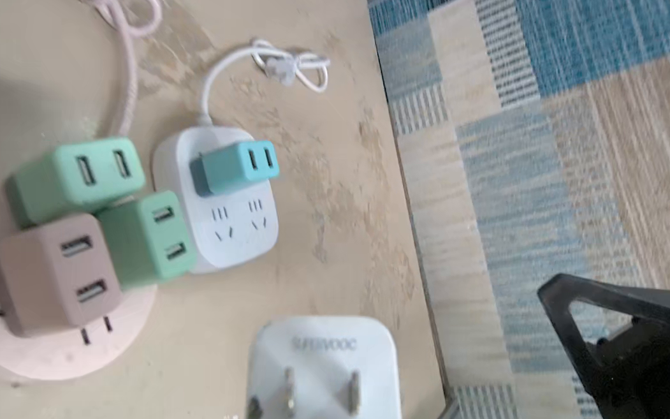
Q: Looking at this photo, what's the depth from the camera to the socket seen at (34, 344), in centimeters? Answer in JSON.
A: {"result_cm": 19}
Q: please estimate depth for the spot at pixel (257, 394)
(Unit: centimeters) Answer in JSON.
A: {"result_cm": 9}
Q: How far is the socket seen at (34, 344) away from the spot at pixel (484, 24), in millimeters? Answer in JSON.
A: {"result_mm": 775}
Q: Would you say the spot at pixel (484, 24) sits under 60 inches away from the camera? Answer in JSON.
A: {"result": true}
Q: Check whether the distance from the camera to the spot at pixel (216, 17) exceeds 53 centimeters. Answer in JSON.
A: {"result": false}
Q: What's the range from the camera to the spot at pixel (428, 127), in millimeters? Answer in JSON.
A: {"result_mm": 795}
